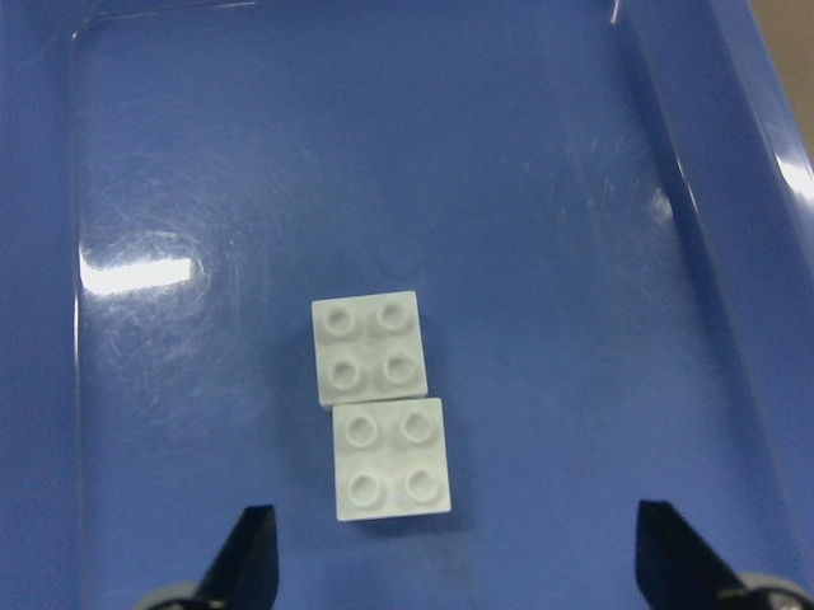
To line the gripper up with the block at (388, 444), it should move 0.7in left and 0.6in up.
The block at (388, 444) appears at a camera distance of 6.7in.
